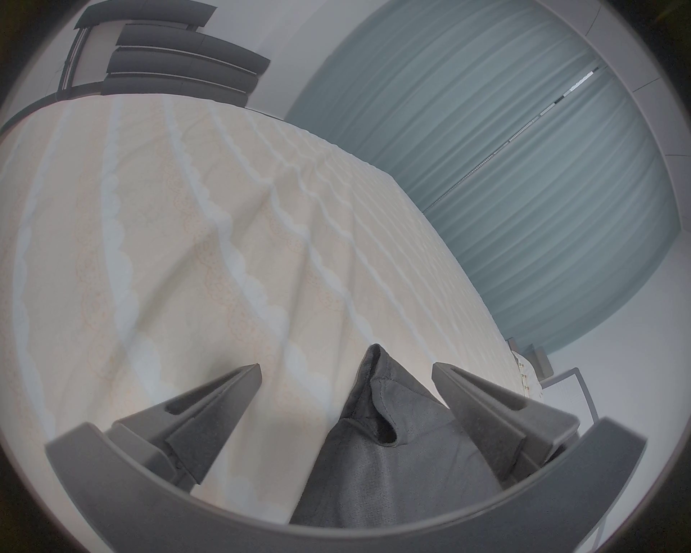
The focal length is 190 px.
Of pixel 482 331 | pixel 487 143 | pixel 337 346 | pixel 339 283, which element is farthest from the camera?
pixel 487 143

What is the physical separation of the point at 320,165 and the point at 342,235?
0.206 m

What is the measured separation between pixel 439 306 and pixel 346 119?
5.435 feet

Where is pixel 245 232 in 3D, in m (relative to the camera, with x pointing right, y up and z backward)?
(-0.079, 0.036, -0.137)

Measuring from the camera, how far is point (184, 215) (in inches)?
4.20

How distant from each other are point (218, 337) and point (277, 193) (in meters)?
0.165

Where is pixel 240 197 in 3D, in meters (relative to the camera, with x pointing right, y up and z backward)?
(-0.097, 0.074, -0.152)

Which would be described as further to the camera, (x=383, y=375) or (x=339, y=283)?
(x=339, y=283)

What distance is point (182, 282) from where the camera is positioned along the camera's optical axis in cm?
8.8

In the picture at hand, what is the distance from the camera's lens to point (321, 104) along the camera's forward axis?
51.57 inches

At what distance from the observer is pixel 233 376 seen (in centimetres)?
6.9

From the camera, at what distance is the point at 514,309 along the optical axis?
1140mm

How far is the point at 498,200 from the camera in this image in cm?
98.7

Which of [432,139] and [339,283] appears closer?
[339,283]

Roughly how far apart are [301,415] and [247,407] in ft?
0.108

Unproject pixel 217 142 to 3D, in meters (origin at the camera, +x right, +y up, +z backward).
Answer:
(-0.156, 0.166, -0.172)

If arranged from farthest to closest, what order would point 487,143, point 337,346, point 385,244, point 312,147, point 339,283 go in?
point 487,143
point 312,147
point 385,244
point 339,283
point 337,346

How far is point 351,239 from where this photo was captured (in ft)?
0.803

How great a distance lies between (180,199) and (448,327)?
1.373 feet

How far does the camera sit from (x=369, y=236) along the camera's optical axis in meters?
0.289

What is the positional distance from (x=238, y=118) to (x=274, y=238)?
11.09 inches

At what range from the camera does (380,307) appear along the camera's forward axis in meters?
0.205
